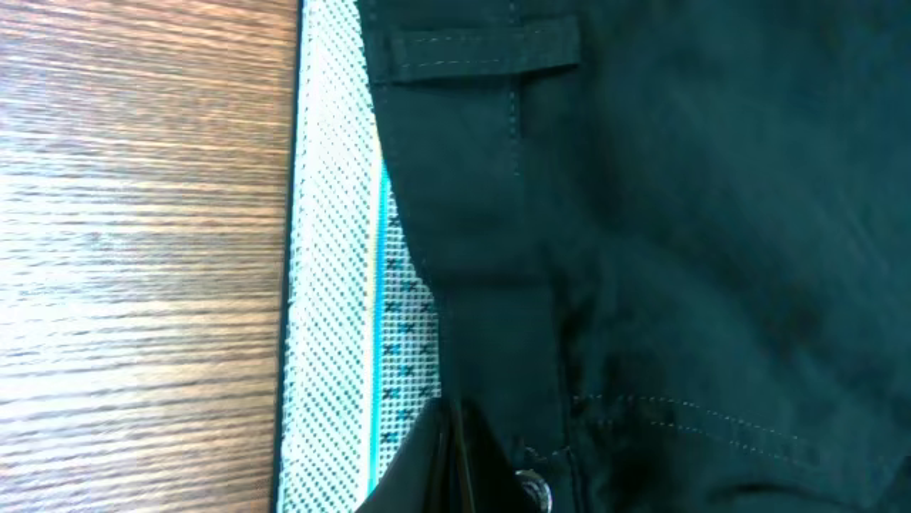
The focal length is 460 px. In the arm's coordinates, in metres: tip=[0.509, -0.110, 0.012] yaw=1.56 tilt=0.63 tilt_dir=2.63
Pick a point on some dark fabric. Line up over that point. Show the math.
Dark fabric: pixel (652, 193)
Spot straight below the gripper: (424, 400)
Error right in the image: about 0.075 m
Error up in the image: about 0.059 m
Image right, in the arm's axes = (cos(yaw), sin(yaw)) = (cos(1.56), sin(1.56)) = (0.011, 1.000)
Image up, in the arm's axes = (-sin(yaw), cos(yaw)) = (-1.000, 0.011)
Move = error right * image right + error up * image up = 0.075 * (0.011, 1.000) + 0.059 * (-1.000, 0.011) = (-0.058, 0.076) m
Goal = tip + move = (0.509, -0.110) + (-0.058, 0.076) = (0.451, -0.034) m
Distance to move = sqrt((-0.058)^2 + 0.076^2) = 0.096 m
Already lined up (within 0.02 m)? 0.096 >= 0.02, so no
